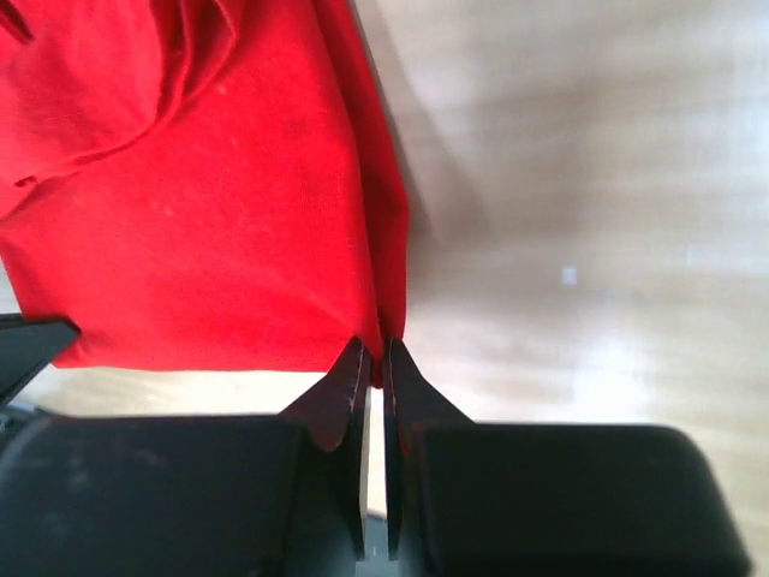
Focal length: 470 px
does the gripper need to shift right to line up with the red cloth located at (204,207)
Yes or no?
No.

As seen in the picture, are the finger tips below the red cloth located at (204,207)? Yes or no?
Yes.

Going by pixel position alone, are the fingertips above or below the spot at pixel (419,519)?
Above.

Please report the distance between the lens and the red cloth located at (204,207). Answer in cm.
17.8 centimetres.

